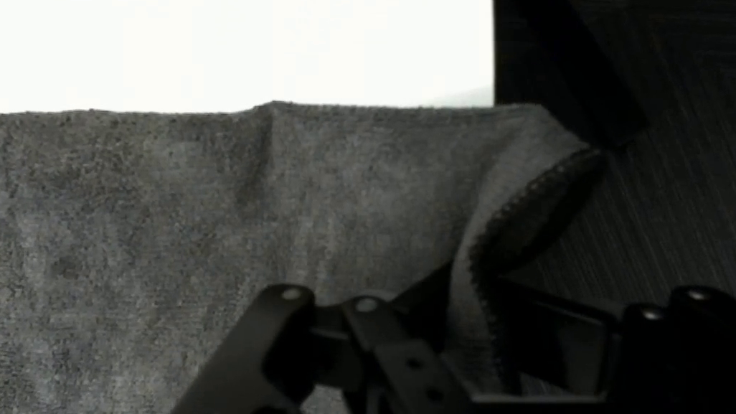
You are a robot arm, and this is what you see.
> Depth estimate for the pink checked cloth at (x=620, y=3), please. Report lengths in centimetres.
I don't see a pink checked cloth.
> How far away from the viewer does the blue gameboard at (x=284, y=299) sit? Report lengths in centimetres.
I'd need a view that shows the blue gameboard, and this one doesn't.
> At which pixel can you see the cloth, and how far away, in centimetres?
(x=144, y=211), 18.7 centimetres
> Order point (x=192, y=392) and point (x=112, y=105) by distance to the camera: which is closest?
point (x=192, y=392)
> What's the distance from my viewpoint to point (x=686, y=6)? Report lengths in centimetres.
Approximately 85.4 centimetres.
